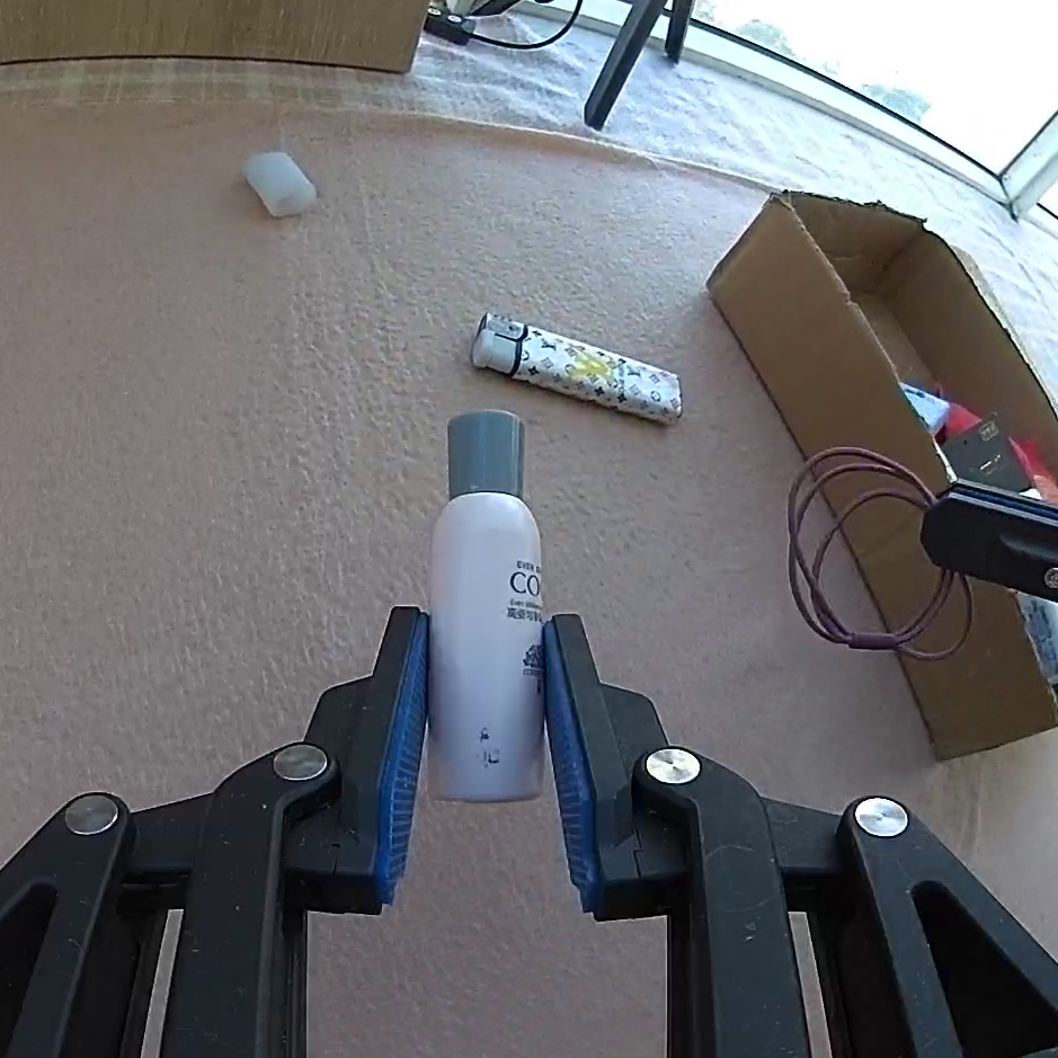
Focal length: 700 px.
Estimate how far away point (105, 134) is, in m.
0.25
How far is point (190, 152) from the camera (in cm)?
25.9
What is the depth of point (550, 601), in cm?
21.0
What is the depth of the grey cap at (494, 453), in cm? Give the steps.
Physical span ≈ 1.5 cm
Edges: (447, 455), (523, 452)
Span in the image = √((523 − 447)² + (455 − 452)²) = 76 px
Depth = focal length × physical span ÷ span in the image = 700 × 1.5 ÷ 76 = 13.8 cm
